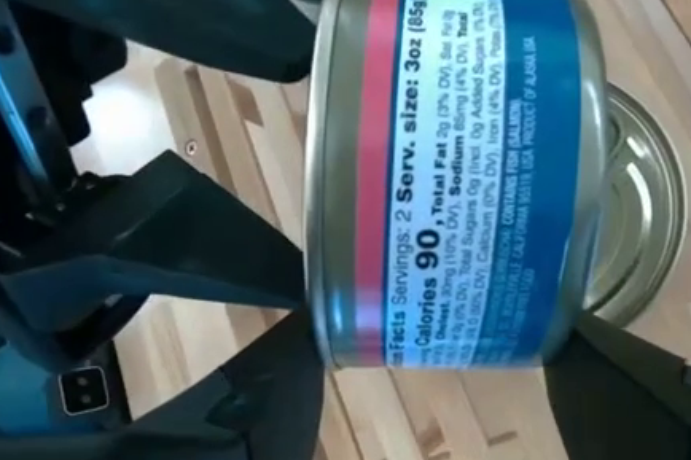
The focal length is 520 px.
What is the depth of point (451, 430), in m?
0.201
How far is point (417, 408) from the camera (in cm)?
20.8
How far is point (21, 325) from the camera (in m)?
0.145
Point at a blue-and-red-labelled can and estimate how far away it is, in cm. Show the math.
Location: (457, 148)
Opposite edges: (308, 166), (604, 173)
Span in pixels = sqrt((604 - 308)^2 + (173 - 166)^2) = 296 px
Real span ≈ 4.5 cm
Distance from the camera = focal length * real span / span in pixels = 520 * 4.5 / 296 = 7.9 cm
